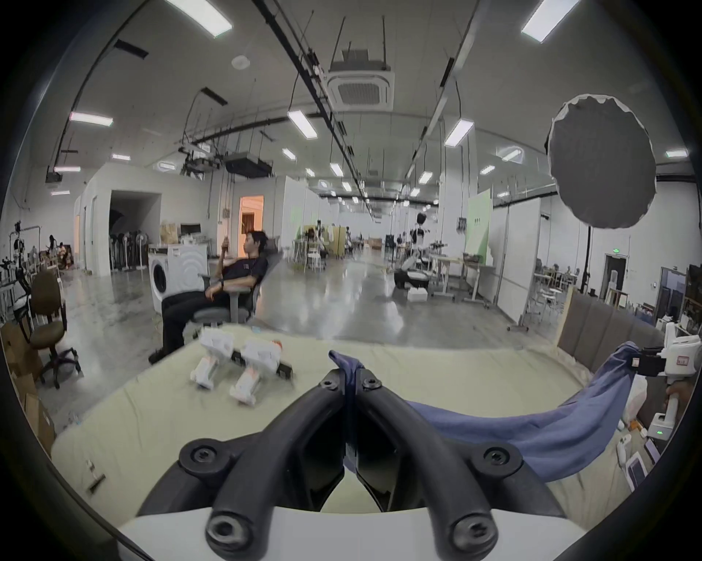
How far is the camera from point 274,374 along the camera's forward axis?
0.664 m

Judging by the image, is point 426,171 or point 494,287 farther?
point 426,171

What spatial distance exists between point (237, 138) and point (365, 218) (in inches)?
212.50

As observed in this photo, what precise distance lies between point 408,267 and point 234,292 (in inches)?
133.92

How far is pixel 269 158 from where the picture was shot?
621.1 centimetres

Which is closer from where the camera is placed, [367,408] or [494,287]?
[367,408]

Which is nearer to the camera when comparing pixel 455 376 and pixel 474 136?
pixel 455 376

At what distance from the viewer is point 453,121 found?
4345 mm

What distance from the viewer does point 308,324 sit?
2.240m

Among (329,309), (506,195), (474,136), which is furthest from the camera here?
(506,195)

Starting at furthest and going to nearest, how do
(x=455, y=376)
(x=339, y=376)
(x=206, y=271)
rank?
(x=206, y=271) → (x=455, y=376) → (x=339, y=376)

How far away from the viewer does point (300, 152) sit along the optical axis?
6359 mm

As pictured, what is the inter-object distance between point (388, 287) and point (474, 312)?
70.24 inches

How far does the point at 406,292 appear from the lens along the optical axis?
12.622ft

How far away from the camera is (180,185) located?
4772 mm

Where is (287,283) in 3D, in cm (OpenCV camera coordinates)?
(-126.9, 5.7, 401.1)

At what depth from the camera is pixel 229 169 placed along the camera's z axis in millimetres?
5430

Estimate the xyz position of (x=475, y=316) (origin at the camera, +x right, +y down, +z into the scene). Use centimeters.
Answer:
(183.9, 53.0, 269.1)

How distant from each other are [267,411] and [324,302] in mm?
2583

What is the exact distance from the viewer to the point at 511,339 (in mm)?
1924

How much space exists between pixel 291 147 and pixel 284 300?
19.624ft

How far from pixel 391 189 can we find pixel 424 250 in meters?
4.360

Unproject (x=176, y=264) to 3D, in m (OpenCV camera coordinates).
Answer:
(-1.826, -0.169, 1.660)
